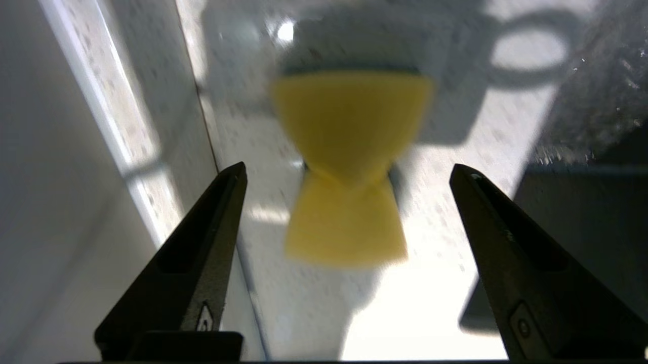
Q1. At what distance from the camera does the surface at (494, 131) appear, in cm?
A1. 14.8

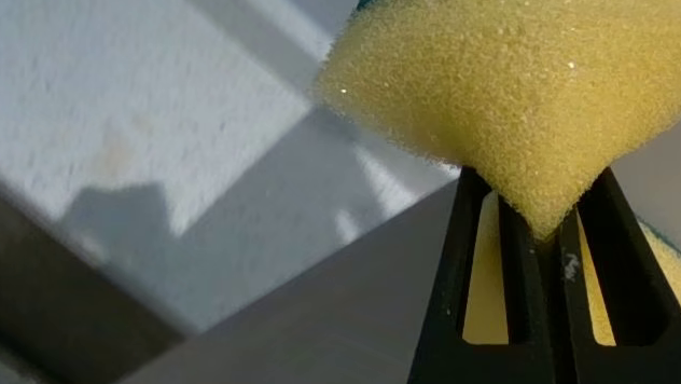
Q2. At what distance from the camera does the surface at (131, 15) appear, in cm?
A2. 38.9

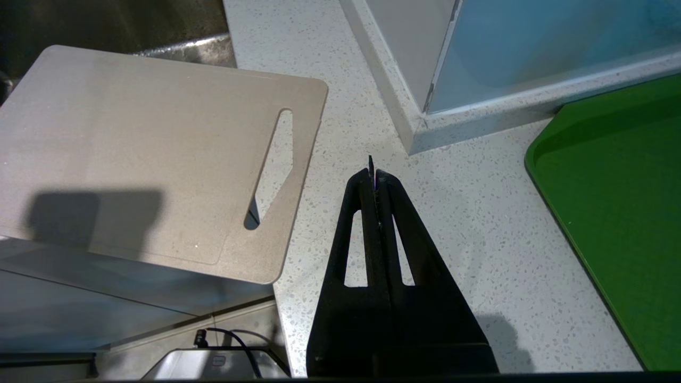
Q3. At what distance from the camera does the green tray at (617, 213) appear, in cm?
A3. 36.3

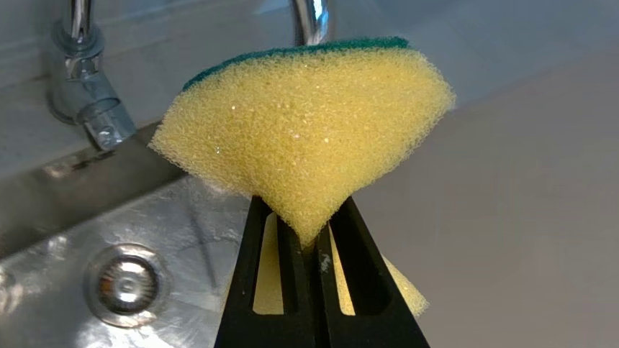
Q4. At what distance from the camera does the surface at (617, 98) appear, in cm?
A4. 46.4

